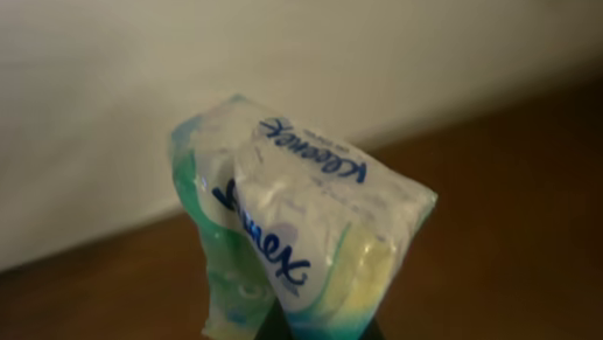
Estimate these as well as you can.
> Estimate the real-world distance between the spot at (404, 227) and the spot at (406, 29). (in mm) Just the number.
256
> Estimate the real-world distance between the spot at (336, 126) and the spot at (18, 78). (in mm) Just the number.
239
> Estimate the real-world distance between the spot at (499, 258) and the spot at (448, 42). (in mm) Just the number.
190
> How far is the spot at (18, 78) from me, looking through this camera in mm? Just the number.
195
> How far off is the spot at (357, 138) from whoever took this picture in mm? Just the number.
370
